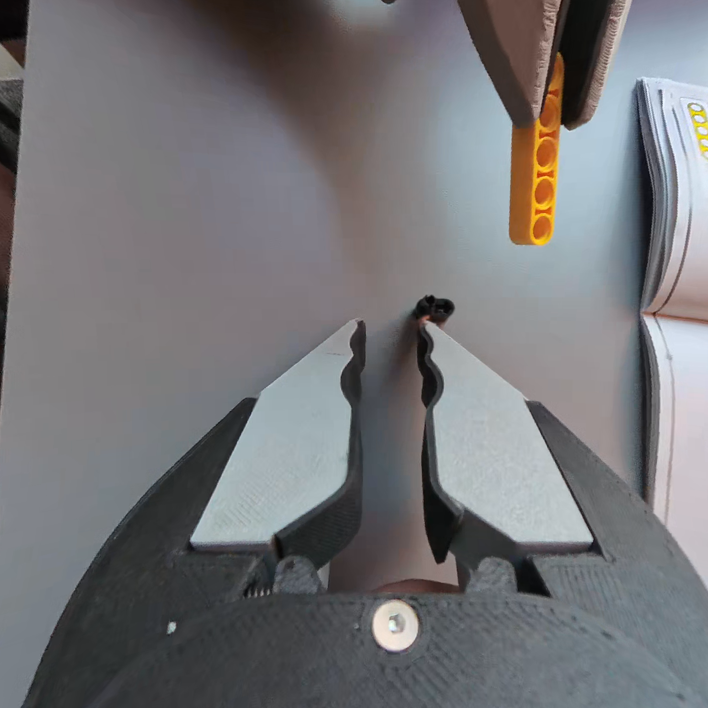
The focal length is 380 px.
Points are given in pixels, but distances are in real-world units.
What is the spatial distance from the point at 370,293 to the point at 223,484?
4.07 inches

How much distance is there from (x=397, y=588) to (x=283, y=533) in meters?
0.096

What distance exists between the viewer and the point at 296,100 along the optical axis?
0.177 metres

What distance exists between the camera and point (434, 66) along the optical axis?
18.0 centimetres

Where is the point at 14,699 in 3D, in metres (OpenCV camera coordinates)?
(-0.109, 0.113, 0.136)

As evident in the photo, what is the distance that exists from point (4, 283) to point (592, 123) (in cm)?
28.8

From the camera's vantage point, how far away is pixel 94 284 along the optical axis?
0.163 meters

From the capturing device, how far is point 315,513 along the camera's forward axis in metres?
0.068

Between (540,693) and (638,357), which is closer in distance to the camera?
(540,693)

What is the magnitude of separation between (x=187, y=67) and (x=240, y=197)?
0.066m

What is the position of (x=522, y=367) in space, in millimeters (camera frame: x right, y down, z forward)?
(71, 5, 153)

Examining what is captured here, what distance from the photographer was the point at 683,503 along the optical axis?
0.135 meters

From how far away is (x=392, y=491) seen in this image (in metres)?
0.145

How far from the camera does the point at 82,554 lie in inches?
5.67

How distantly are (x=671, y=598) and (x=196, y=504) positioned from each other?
0.256 feet

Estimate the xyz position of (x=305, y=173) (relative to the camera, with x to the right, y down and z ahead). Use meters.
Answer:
(-0.020, -0.078, 0.171)

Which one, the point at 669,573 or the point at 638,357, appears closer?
the point at 669,573

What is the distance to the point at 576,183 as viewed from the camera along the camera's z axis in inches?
6.61

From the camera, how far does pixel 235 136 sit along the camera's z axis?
17.4 cm

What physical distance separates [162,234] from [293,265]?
0.054 m
